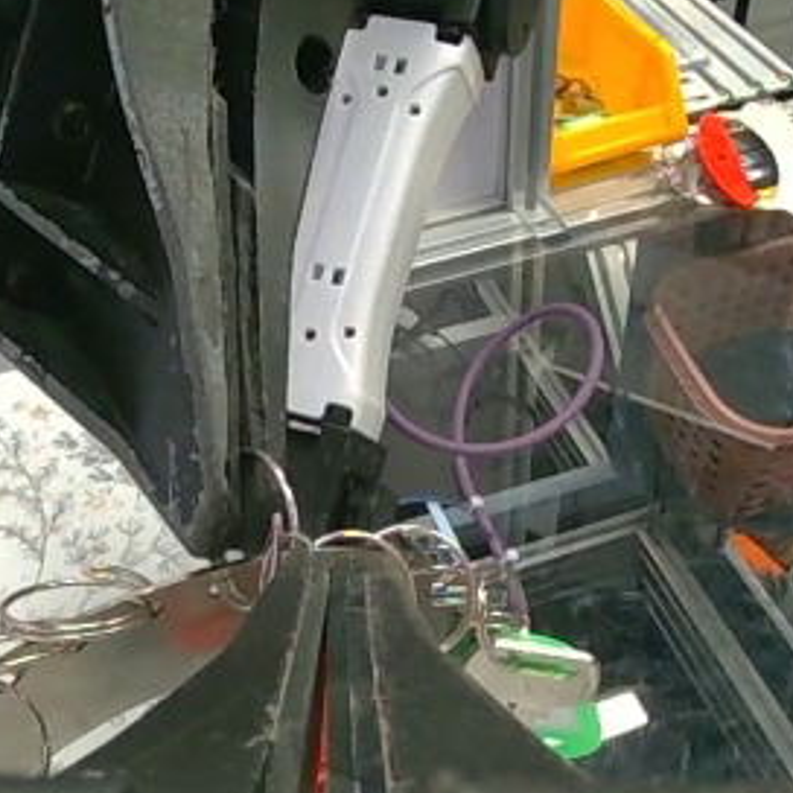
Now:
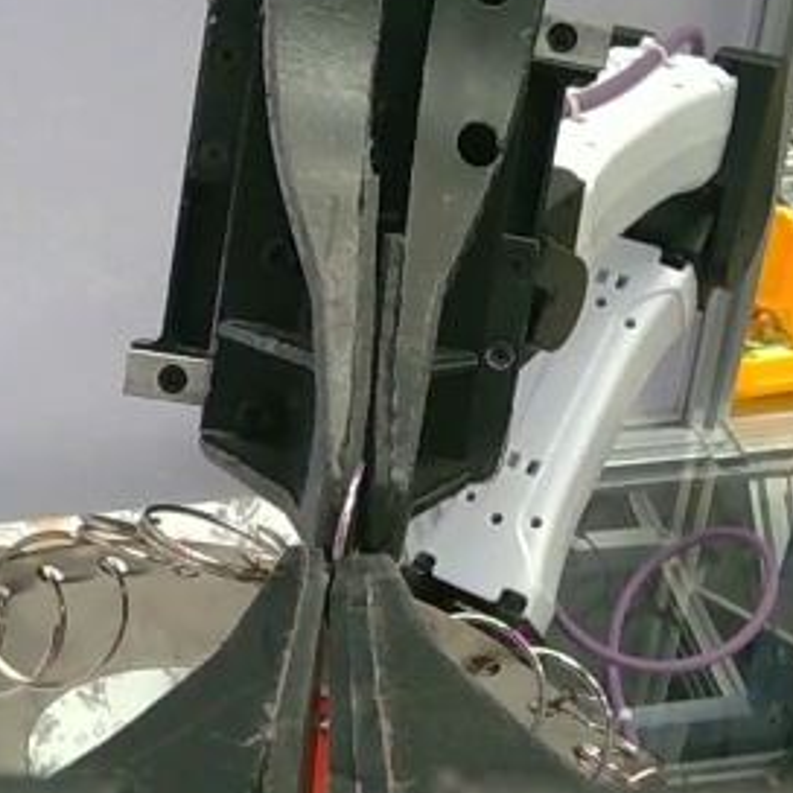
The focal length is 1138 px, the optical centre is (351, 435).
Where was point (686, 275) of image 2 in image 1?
[465, 48]
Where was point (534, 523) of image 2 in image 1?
[348, 332]
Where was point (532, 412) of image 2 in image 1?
[328, 220]
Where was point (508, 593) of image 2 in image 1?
[332, 407]
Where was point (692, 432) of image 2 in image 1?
[515, 215]
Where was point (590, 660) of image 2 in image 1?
[437, 458]
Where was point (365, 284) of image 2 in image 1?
moved
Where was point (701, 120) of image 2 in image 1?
out of view
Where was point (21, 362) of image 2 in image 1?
out of view
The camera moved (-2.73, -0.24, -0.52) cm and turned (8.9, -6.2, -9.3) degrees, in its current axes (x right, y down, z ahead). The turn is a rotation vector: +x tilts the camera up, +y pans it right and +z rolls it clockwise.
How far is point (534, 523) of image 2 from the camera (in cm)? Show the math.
Same point in image 1: (348, 332)
Lens distortion: small
Corrected for the turn = (348, 332) rotated by (-8.9, 6.2, 9.3) degrees = (474, 519)
Shift in x = 474 − 534 = -60 px
Pixels from centre = 474 − 351 = 123 px
Depth = (focal length × move right − pixels from centre × move ahead) ÷ shift = (1138 × (-2.73) − 123 × (-0.52)) ÷ (-60) = (-3106.74 − (-63.96)) ÷ (-60) = -3042.78 ÷ (-60) = 50.7 cm
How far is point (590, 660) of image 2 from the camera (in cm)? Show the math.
Same point in image 1: (437, 458)
Lens distortion: small
Corrected for the turn = (437, 458) rotated by (-8.9, 6.2, 9.3) degrees = (545, 662)
Shift in x = 545 − 590 = -45 px
Pixels from centre = 545 − 351 = 194 px
Depth = (focal length × move right − pixels from centre × move ahead) ÷ shift = (1138 × (-2.73) − 194 × (-0.52)) ÷ (-45) = (-3106.74 − (-100.88)) ÷ (-45) = -3005.86 ÷ (-45) = 66.8 cm
